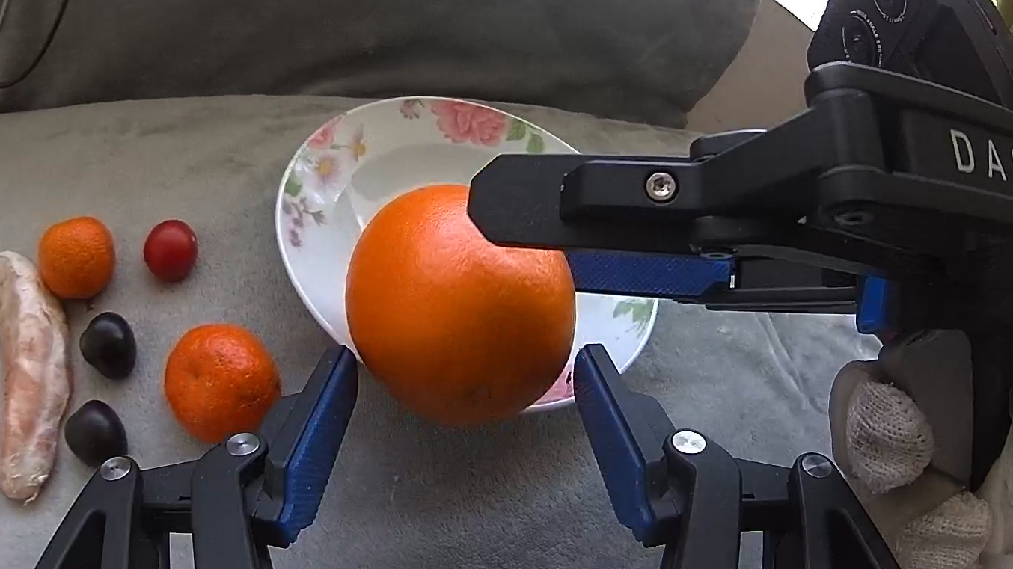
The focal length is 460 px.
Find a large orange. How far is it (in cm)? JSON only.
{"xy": [464, 326], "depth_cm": 9.4}
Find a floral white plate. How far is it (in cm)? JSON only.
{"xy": [381, 150], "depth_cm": 23.5}
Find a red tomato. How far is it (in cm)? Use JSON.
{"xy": [169, 252], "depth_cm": 15.9}
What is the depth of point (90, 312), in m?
0.142
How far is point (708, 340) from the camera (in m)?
0.239
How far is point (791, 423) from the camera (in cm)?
20.8
